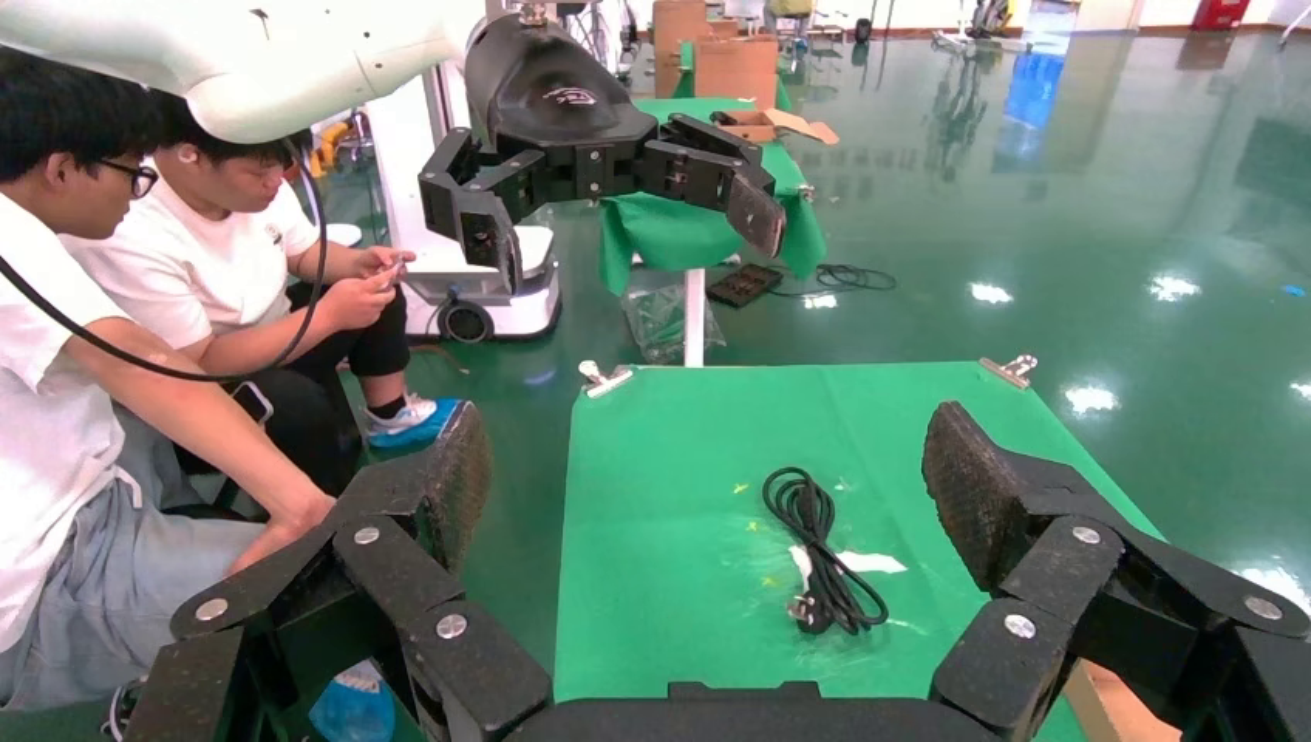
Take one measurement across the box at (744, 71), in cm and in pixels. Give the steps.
Actual size ≈ 34.8 cm
Opposite edges: (696, 71), (776, 71)
Apparent size = 776 − 696 = 80 px
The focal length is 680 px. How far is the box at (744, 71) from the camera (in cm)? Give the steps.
Distance = focal length × actual size ÷ apparent size = 680 × 34.8 ÷ 80 = 295.8 cm
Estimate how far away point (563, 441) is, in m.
2.013
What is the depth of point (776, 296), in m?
2.451
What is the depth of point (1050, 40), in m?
4.725
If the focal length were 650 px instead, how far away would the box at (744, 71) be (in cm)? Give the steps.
Distance = focal length × actual size ÷ apparent size = 650 × 34.8 ÷ 80 = 282.7 cm
